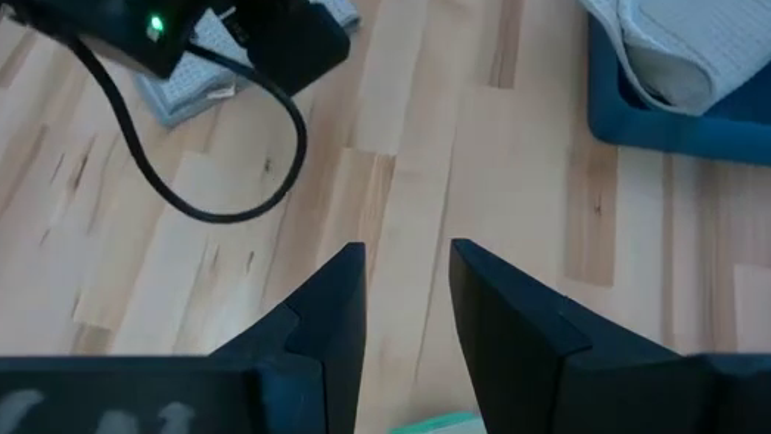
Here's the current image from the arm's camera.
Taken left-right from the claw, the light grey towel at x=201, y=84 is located 5.9 in to the left.
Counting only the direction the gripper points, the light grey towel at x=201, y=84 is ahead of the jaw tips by 12.6 in.
